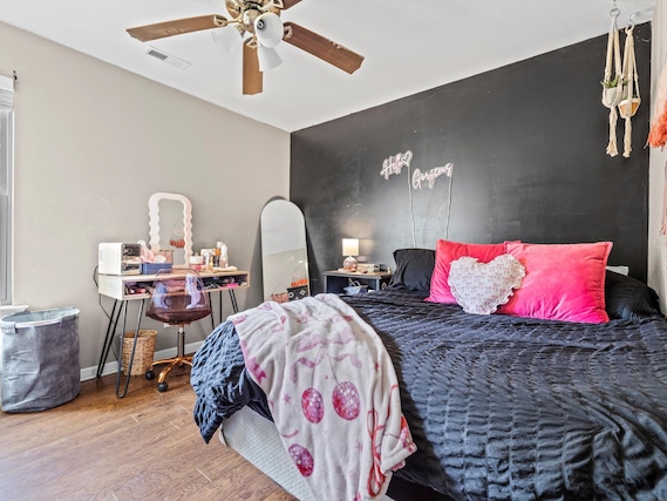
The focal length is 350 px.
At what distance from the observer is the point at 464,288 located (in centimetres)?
201

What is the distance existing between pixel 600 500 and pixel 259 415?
3.59ft

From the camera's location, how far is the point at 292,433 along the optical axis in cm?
111

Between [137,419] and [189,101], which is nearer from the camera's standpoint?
[137,419]

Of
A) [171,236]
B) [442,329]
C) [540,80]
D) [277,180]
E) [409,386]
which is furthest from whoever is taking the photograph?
[277,180]

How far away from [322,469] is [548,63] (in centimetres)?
301

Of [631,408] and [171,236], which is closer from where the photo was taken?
[631,408]

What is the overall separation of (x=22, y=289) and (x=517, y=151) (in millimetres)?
3689

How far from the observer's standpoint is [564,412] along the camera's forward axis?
77 cm

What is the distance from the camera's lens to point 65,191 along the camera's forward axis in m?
2.54

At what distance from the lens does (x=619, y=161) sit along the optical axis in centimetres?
233

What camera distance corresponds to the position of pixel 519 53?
2.62 m

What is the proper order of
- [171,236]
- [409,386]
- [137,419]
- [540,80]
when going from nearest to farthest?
[409,386]
[137,419]
[540,80]
[171,236]

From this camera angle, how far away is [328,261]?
13.1ft

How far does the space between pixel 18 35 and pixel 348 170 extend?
276 centimetres

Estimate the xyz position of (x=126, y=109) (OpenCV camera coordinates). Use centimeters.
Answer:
(-170, -115, 287)

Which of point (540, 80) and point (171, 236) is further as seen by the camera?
point (171, 236)

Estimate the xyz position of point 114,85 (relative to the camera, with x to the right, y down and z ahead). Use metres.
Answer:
(-1.75, -1.32, 2.80)

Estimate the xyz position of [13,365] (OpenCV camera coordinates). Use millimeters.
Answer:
(-1903, 683, 2073)

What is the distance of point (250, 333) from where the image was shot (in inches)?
51.6

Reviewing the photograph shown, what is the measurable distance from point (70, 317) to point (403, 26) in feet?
9.49

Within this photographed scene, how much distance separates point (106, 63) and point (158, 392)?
253 centimetres

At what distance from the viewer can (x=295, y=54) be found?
2.61m
